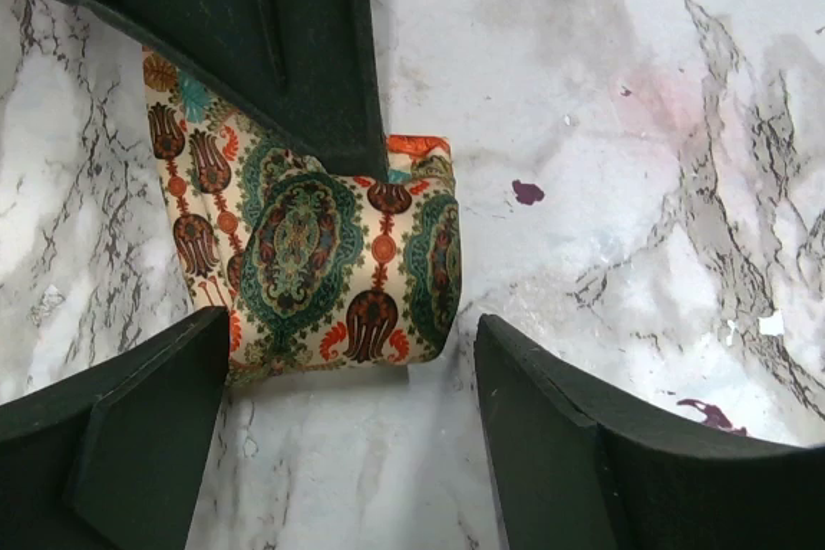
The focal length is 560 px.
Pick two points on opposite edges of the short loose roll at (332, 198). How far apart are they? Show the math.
True span ≈ 7.6 cm
Opposite edges: (170, 217), (453, 184)
Span in pixels = √((453 − 170)² + (217 − 184)²) = 285 px
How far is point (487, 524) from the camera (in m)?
0.139
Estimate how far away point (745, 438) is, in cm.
7.2
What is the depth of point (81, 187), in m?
0.168
